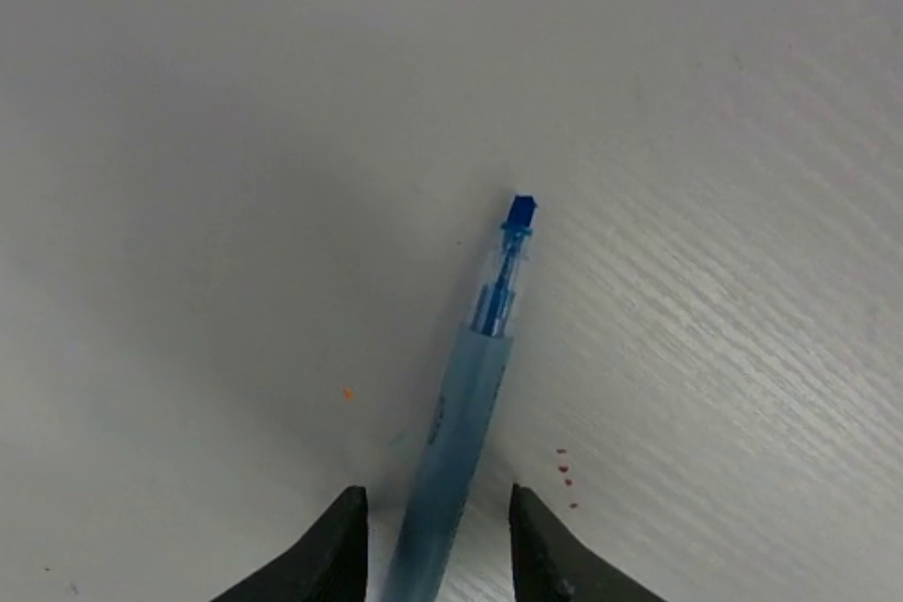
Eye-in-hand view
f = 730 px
**Question:** Gripper aimed at the thin blue pen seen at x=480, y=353, within 1 centimeter?
**Answer:** Nope.

**Question:** how much further does the gripper need to advance to be level with the thin blue pen
**Answer:** 1.8 centimeters.

